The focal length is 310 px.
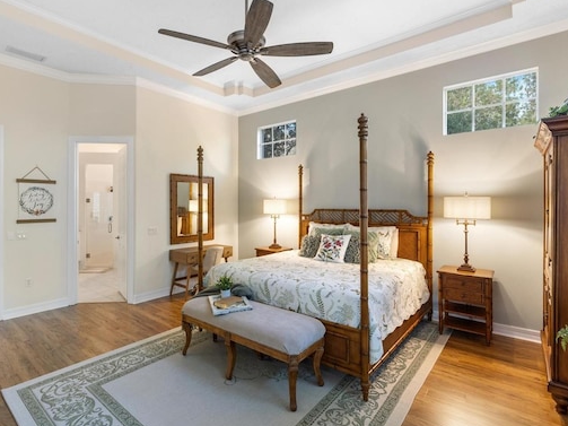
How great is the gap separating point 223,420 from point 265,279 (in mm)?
1238

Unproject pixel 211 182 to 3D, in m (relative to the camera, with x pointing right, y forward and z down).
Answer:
(-1.38, 5.73, -0.57)

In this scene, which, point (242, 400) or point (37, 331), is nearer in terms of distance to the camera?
point (242, 400)

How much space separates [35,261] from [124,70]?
2.94 metres

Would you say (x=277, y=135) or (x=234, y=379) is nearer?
(x=234, y=379)

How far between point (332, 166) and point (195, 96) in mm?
2693

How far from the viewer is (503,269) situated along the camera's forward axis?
375cm

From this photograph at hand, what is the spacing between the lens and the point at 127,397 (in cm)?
234

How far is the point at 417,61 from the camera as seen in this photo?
4.19m

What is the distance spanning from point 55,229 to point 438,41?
5.54m

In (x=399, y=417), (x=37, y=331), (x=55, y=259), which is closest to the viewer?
(x=399, y=417)

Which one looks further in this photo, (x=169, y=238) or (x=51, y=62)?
(x=169, y=238)

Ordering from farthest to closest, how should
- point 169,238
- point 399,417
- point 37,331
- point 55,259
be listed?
1. point 169,238
2. point 55,259
3. point 37,331
4. point 399,417

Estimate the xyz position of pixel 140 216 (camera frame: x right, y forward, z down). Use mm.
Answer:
(-2224, 4614, 52)

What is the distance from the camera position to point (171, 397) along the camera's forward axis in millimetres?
2370

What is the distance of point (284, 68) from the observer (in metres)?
4.74

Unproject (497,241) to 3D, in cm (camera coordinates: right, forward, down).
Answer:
(241, 376, 32)

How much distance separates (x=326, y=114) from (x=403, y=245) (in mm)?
2349

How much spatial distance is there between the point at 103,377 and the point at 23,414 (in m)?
0.58

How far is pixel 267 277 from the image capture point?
308 centimetres

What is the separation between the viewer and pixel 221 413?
2.20 m

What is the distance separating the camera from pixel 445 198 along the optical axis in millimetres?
3711

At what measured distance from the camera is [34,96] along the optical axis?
395cm
